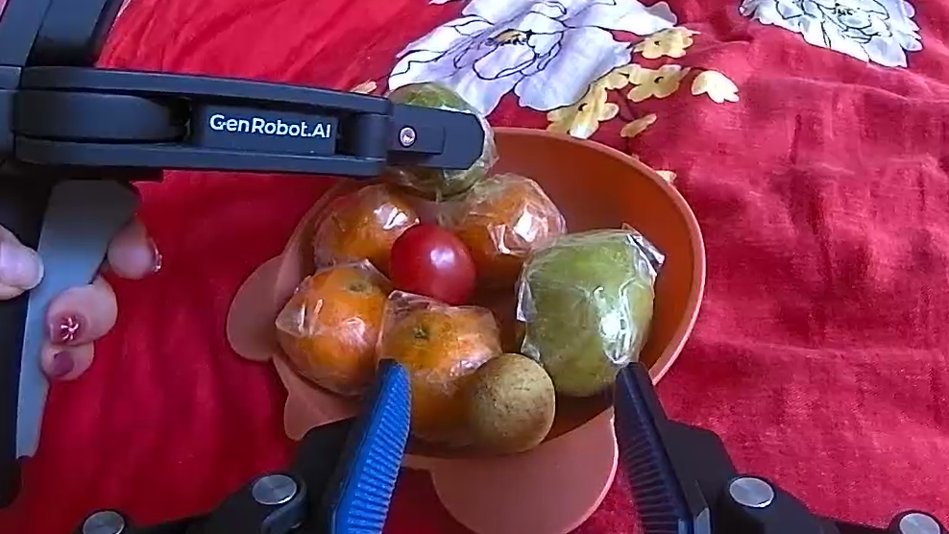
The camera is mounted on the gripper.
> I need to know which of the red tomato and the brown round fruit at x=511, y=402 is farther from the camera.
the red tomato
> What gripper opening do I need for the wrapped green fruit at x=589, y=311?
35 mm
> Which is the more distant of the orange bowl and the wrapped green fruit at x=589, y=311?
the orange bowl
